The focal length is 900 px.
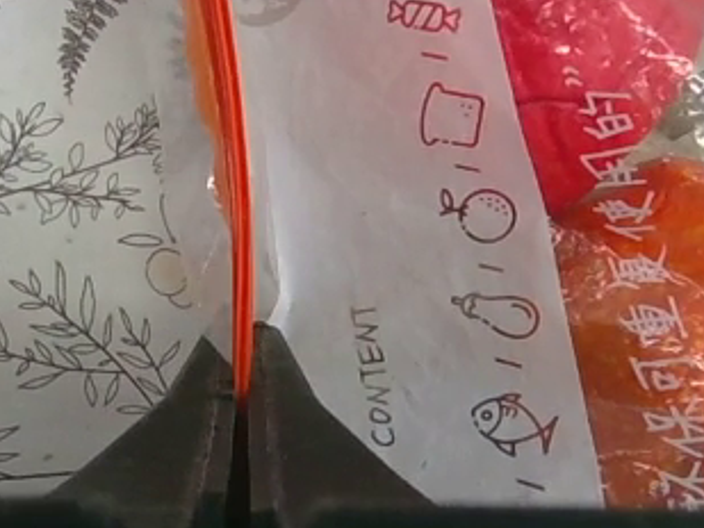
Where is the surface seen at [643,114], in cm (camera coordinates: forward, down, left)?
(14.6, -2.4, -4.6)

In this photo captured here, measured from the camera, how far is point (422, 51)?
0.139 metres

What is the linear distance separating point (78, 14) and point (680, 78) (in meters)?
0.106

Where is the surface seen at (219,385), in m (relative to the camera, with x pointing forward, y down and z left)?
(0.113, 0.015, 0.017)

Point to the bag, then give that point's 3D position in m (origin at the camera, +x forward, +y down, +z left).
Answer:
(434, 112), at (0.140, -0.023, -0.012)

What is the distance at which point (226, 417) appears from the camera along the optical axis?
102 millimetres

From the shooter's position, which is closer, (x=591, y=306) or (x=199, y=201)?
(x=591, y=306)

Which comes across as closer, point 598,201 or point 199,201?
point 598,201

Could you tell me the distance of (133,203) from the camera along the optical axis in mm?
170

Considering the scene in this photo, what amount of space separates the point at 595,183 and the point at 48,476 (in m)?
0.110

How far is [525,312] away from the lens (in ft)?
0.459

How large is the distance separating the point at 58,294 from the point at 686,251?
4.28 inches

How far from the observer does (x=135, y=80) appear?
0.169 meters

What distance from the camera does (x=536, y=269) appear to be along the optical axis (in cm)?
14.0

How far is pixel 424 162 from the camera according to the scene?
141 mm

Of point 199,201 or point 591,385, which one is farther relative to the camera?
point 199,201

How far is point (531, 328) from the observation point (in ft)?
0.458

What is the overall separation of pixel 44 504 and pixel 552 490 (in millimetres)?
112
